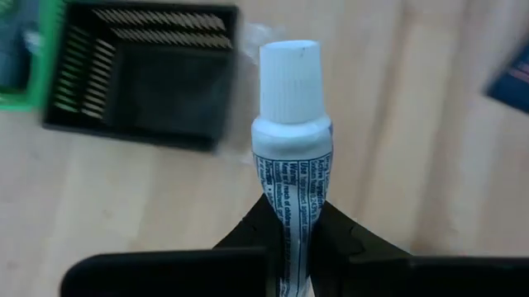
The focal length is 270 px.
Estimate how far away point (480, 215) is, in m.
0.211
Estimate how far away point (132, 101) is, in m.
0.265
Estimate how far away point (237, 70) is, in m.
0.250
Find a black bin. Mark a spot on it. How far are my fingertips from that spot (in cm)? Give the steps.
Where the fingertips would meet: pixel (291, 198), depth ≈ 11.0 cm
Black bin: pixel (140, 78), depth ≈ 26.6 cm
Ahead = object depth - fingertip depth = 26.6 - 11.0 = 15.6 cm
Right of the fingertips ≈ -13.6 cm
Down from the fingertips ≈ -9.2 cm
Distance = √(ahead² + right² + down²) = √(15.6² + (-13.6)² + (-9.2)²) = 22.6 cm
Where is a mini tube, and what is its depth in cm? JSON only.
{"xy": [291, 157], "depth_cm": 7.4}
